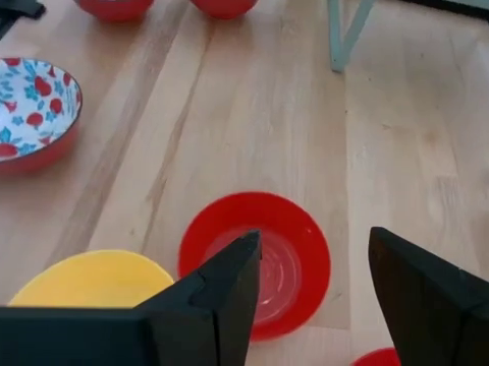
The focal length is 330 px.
How far must I translate sideways so my jaws align with the plain yellow bowl at [103, 279] (mm)? Left: 146 mm.
What is the up/down distance the TCP must travel in the tool frame to align with the plain yellow bowl at [103, 279] (mm)? Down: 99 mm.
What's the along-axis gap between the gripper tips and the plain yellow bowl at [103, 279] (mm)? 113 mm.
Up or down from the gripper's aim in the wrist cam: how far to the red bowl at [295, 263] (mm)? Down: 115 mm.
